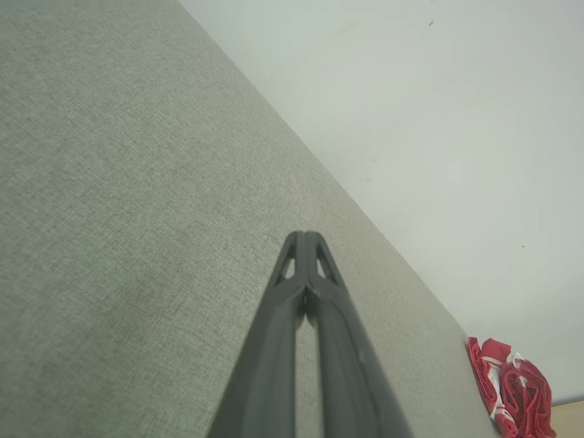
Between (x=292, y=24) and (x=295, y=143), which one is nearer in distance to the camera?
(x=295, y=143)

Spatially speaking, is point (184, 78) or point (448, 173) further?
point (448, 173)

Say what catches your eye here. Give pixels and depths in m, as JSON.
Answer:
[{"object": "garment", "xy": [511, 390], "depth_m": 0.492}]

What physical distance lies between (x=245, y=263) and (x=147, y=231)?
2.72 inches

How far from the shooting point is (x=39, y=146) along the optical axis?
14.9 centimetres

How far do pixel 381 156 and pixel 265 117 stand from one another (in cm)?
35.0

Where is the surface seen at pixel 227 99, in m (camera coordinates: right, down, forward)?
(-0.066, -0.124, 0.313)

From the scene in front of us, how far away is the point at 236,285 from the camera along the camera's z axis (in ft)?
0.65

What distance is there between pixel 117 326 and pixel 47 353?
28mm

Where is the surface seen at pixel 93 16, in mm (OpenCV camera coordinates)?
(-154, -158, 229)

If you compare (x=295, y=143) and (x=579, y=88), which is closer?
(x=295, y=143)

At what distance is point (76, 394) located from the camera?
0.12 meters

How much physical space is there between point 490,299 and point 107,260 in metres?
0.98

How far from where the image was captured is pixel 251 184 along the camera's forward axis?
0.863ft

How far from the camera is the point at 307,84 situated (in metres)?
0.58

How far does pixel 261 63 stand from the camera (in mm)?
568

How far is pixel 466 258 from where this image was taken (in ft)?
2.50

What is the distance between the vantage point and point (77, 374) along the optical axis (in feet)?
0.39
